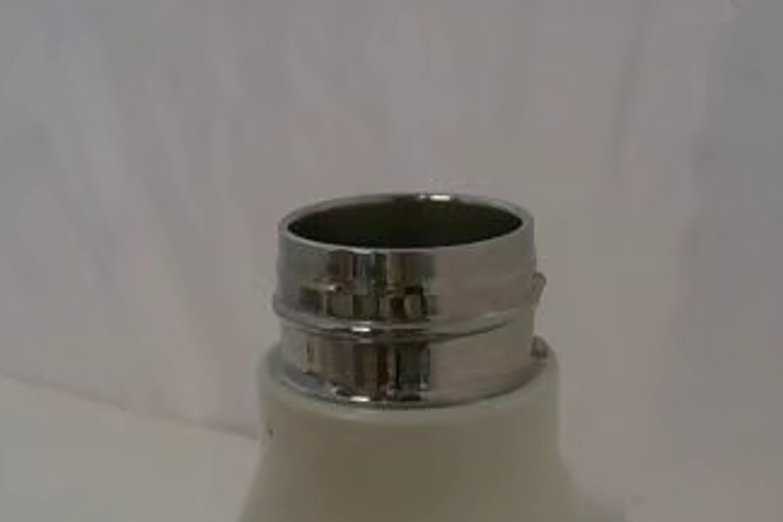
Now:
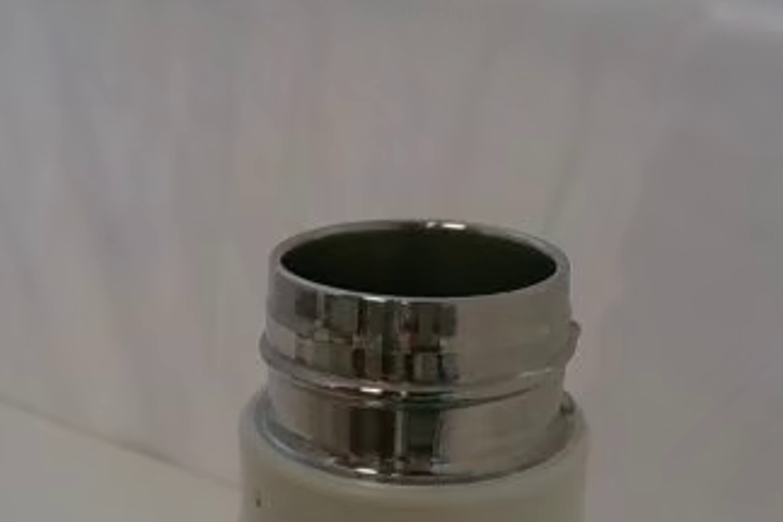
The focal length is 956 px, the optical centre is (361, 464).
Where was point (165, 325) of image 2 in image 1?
[240, 301]
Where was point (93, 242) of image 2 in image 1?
[161, 230]
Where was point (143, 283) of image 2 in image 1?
[214, 263]
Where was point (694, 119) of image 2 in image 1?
[755, 0]
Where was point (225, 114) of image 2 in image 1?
[272, 80]
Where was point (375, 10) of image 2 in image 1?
out of view
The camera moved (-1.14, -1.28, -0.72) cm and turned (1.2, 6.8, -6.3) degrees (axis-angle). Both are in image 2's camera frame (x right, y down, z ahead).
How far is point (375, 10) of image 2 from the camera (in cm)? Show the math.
Same point in image 1: out of view, so can't triangulate
Depth by eye: about 41.6 cm
